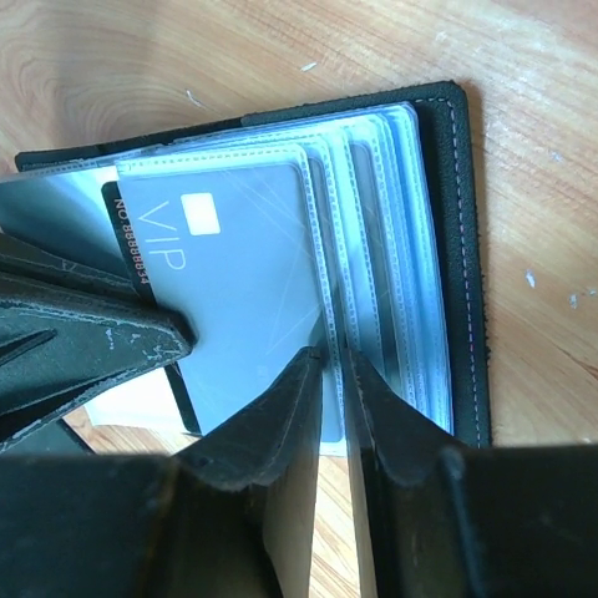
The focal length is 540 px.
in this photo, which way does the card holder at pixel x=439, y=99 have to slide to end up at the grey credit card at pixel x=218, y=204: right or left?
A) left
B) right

A

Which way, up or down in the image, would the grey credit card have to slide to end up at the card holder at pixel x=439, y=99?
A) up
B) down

A

